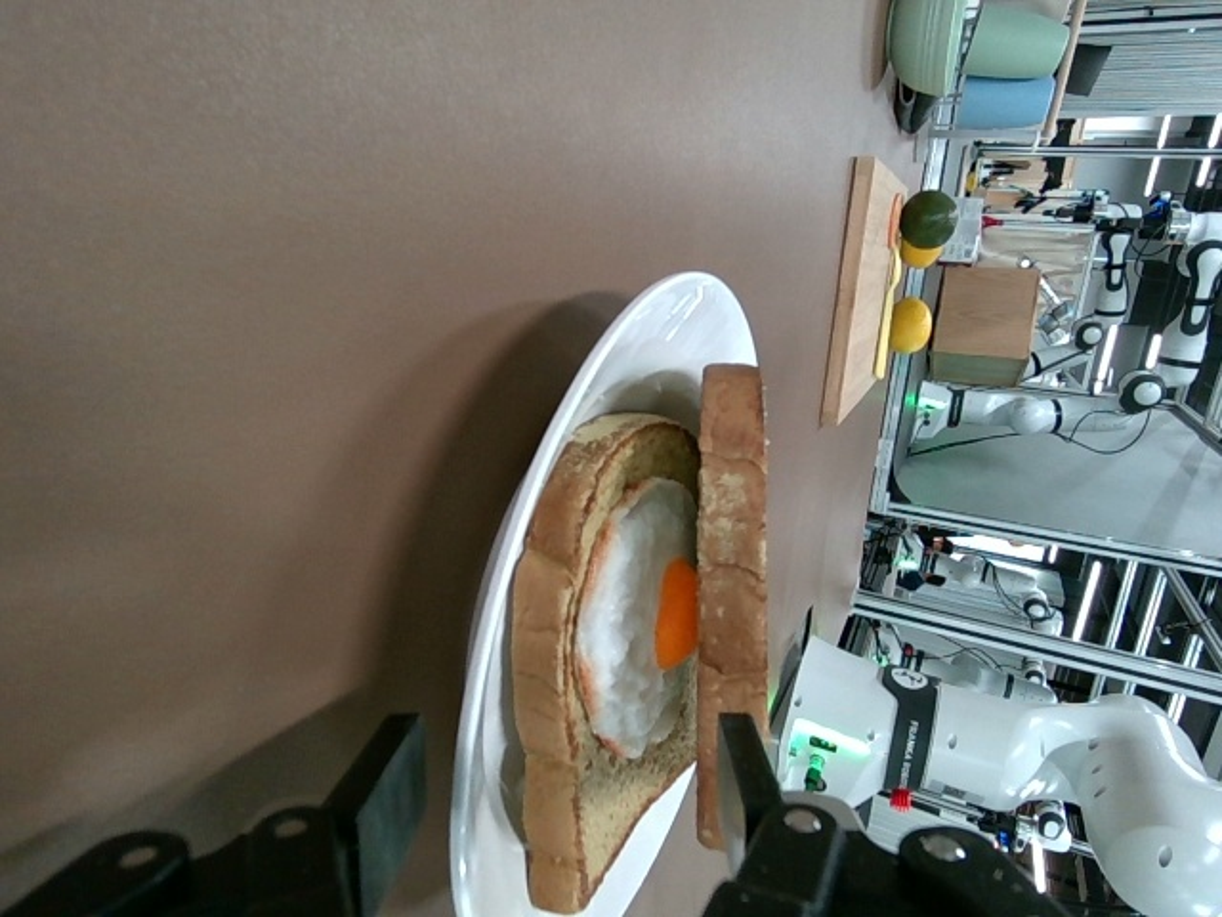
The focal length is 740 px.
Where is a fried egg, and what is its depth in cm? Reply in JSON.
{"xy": [638, 597], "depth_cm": 21.9}
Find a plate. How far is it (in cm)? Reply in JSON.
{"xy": [684, 325], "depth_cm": 23.4}
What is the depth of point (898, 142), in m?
0.872
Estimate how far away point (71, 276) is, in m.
0.096
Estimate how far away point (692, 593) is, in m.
0.236
